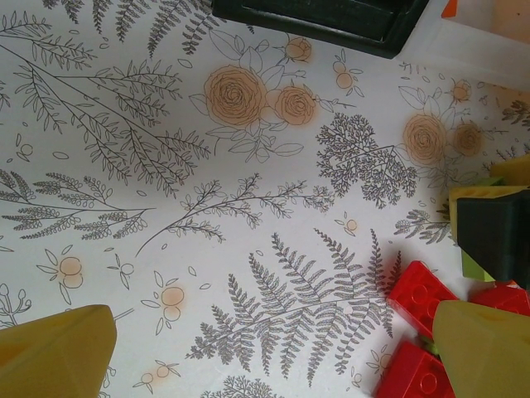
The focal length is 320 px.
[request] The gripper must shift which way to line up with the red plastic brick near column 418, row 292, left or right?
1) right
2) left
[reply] 1
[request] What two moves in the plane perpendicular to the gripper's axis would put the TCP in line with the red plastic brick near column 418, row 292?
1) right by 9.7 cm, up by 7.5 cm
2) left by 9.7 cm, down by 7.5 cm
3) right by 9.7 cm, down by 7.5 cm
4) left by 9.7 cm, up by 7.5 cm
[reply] 3
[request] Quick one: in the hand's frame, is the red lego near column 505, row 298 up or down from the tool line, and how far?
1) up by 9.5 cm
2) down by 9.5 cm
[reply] 2
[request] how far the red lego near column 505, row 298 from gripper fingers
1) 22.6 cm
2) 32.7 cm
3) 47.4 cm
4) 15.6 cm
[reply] 1
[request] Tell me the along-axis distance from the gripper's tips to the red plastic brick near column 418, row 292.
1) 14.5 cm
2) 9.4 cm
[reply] 2
